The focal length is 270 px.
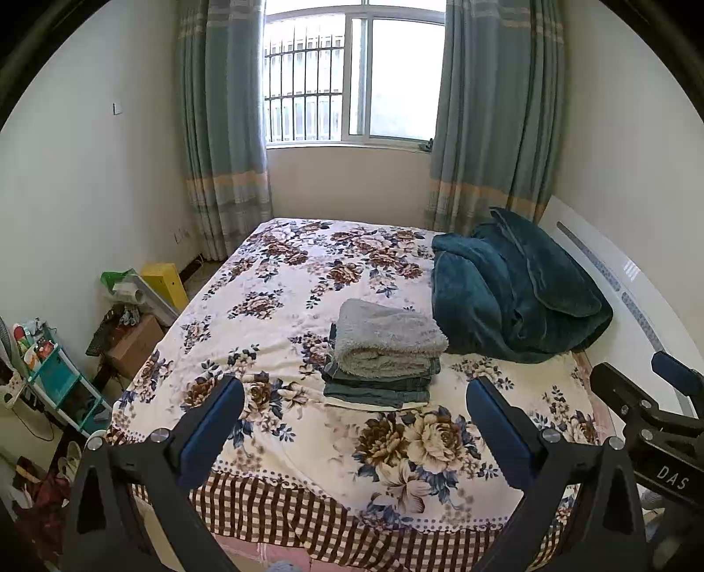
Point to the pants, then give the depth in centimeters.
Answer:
[379, 394], 74.0 centimeters

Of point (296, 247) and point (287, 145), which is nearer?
point (296, 247)

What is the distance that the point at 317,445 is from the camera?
25.63 inches

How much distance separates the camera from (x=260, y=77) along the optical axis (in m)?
1.345

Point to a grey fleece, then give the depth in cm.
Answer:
(386, 339), 68.7 cm

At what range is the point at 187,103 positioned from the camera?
1343 millimetres

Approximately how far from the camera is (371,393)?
29.12 inches

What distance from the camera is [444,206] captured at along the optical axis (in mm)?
1680

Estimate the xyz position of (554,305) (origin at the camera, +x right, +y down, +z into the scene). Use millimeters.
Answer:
(757, 28, 807)

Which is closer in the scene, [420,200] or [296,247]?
[296,247]

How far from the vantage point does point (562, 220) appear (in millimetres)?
1256

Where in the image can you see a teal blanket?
(515, 290)

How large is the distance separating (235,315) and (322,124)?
1.626 m

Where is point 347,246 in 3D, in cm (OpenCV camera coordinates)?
(-3.8, -29.1, 149.7)

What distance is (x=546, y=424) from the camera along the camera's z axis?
0.672 meters

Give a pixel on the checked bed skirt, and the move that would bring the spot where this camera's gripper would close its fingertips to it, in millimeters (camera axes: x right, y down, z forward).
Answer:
[281,507], offset (-178, 479, 361)

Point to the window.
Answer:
(353, 75)

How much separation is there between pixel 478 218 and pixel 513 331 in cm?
115.3

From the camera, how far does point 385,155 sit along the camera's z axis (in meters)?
1.641

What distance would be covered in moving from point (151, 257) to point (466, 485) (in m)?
2.373

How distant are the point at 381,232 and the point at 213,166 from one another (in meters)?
1.416
